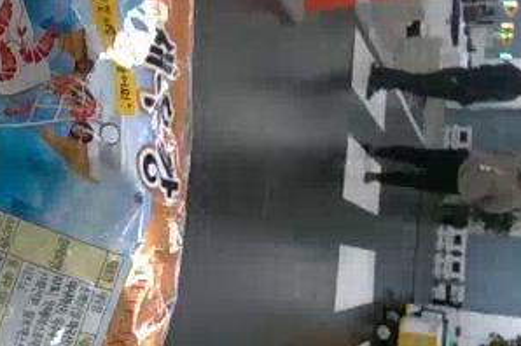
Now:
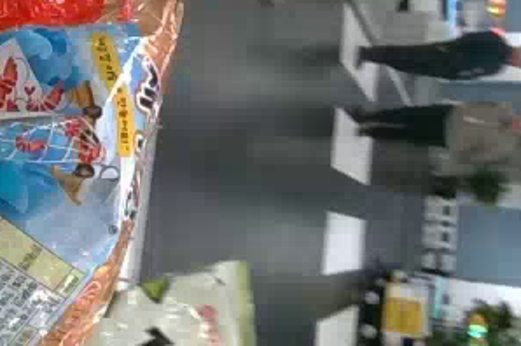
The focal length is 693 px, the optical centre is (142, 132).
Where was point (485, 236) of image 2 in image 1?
[496, 266]
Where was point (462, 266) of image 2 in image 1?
[473, 297]
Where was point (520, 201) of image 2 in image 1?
out of view
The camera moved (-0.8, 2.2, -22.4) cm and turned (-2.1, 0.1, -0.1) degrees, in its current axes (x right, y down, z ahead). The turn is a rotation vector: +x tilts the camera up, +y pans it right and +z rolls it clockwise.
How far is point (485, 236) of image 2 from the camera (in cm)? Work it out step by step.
Same point in image 1: (496, 266)
Lens distortion: small
Corrected for the turn = (496, 266) rotated by (2.1, -0.1, 0.1) degrees = (492, 240)
Shift in x = 492 - 485 = 7 px, too small to triangulate
Depth by eye ≈ 658.0 cm
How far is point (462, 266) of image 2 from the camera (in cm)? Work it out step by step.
Same point in image 1: (473, 297)
Lens distortion: small
Corrected for the turn = (473, 297) rotated by (2.1, -0.1, 0.1) degrees = (469, 271)
Shift in x = 469 - 462 = 7 px, too small to triangulate
Depth by eye ≈ 662.5 cm
